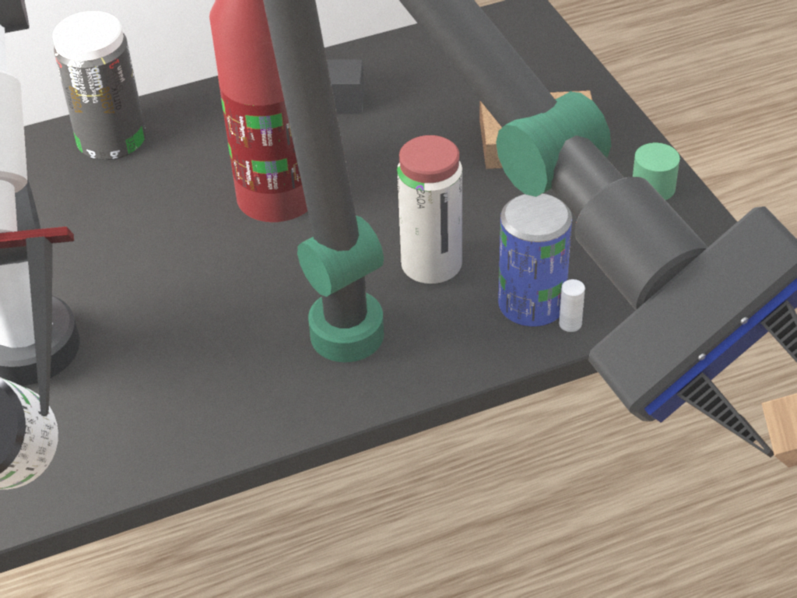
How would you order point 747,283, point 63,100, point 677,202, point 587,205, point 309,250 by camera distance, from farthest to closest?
1. point 63,100
2. point 677,202
3. point 309,250
4. point 587,205
5. point 747,283

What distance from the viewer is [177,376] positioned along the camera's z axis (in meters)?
1.36

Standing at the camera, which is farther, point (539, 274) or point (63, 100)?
point (63, 100)

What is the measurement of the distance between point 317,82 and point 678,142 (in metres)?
1.62

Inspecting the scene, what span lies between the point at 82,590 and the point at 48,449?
1.10m

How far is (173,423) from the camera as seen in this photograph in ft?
4.32

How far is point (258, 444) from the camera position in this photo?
1.29m

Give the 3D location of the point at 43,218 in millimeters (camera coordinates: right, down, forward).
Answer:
(-379, -86, 1520)

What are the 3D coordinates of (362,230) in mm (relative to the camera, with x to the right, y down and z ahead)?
(-33, -62, 1290)

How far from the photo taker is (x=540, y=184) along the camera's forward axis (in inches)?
38.40

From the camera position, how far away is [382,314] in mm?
1360

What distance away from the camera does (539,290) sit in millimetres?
1345

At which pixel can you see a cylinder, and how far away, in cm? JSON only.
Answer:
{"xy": [571, 305], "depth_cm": 135.3}

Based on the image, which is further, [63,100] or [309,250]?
[63,100]

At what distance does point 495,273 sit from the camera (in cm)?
143.9

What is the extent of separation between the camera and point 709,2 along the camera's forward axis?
2.99m

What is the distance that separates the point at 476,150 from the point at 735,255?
71.7 cm

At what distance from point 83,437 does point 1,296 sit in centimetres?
14.8
